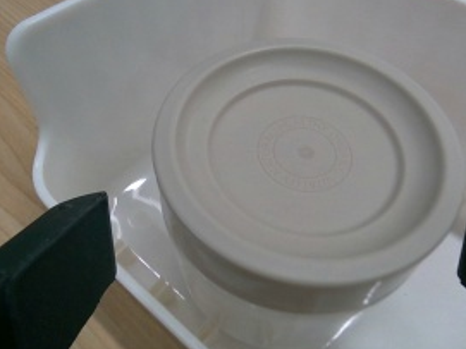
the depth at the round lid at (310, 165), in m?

0.098 metres

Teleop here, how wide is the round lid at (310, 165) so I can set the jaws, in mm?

76 millimetres

